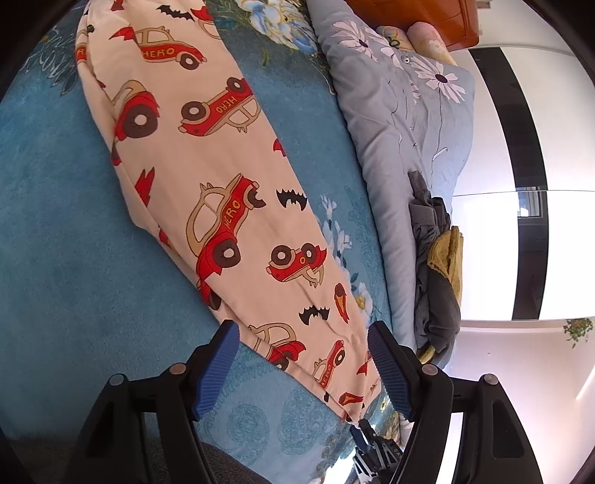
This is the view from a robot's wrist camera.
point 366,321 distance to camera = 36.6 cm
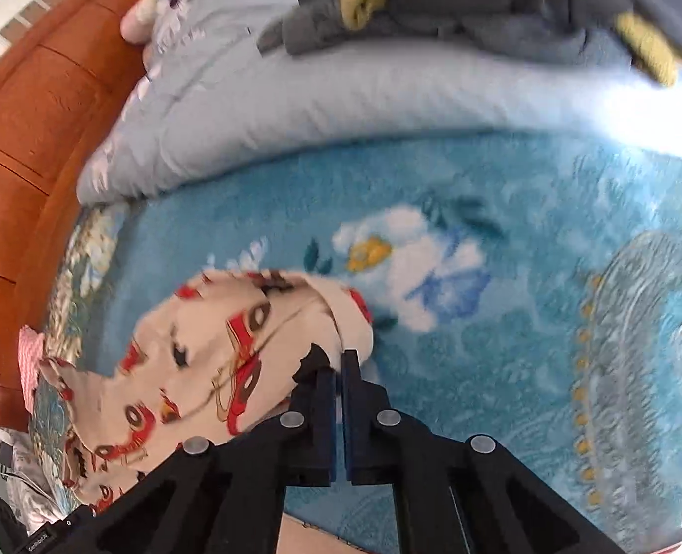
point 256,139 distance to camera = 24.8 cm
